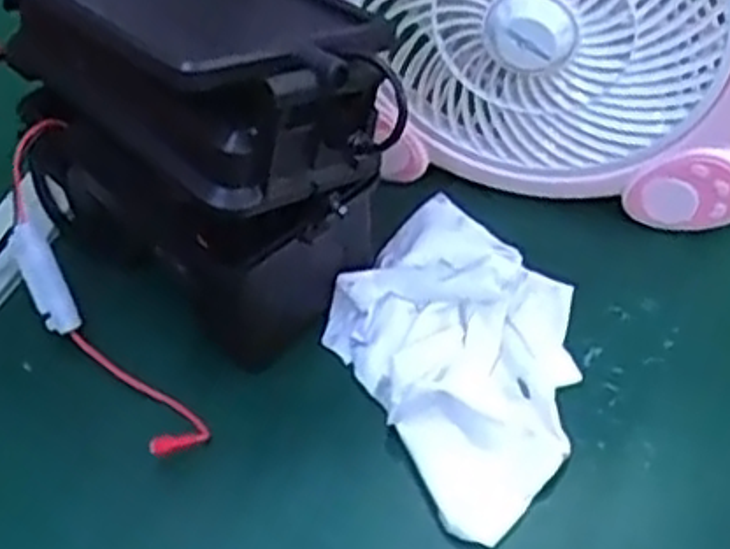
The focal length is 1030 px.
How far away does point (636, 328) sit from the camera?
501 millimetres

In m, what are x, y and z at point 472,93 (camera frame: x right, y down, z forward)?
(0.055, -0.091, 0.515)

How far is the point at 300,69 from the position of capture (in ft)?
1.334

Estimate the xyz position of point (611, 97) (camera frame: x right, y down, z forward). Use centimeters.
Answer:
(11.9, -8.6, 49.0)

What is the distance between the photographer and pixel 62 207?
22.49 inches

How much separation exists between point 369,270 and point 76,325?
5.68 inches

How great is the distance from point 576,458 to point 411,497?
7.5 cm

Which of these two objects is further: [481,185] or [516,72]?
[481,185]

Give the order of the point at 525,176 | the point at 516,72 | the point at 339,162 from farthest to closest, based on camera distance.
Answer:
the point at 525,176 → the point at 516,72 → the point at 339,162

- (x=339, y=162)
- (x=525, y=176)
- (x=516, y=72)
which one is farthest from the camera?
(x=525, y=176)

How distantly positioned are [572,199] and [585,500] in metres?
0.172

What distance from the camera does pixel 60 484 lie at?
0.474 metres

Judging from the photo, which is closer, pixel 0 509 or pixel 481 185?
pixel 0 509

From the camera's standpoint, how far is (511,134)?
20.73 inches

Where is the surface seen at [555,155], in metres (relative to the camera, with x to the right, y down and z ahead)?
(0.099, -0.062, 0.527)

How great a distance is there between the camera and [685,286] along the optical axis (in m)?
0.516

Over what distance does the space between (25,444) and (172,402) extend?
0.069 meters

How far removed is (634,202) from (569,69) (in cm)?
8.8

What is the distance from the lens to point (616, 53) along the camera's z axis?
471 millimetres

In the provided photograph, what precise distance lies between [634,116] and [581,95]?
2.8 centimetres

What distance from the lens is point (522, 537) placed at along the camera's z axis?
1.434 feet

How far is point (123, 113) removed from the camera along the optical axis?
17.42 inches
